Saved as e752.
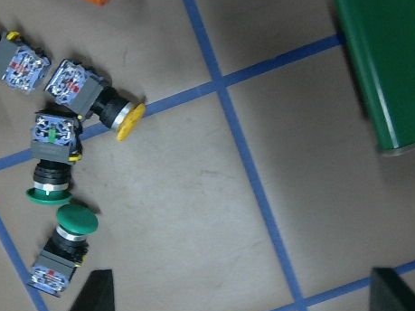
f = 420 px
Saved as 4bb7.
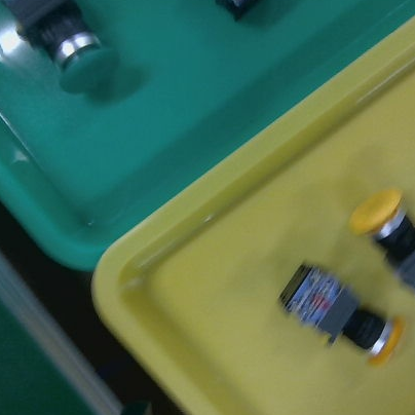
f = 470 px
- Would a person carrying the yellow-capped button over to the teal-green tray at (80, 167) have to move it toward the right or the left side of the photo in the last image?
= left
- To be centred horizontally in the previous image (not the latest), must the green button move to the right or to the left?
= right
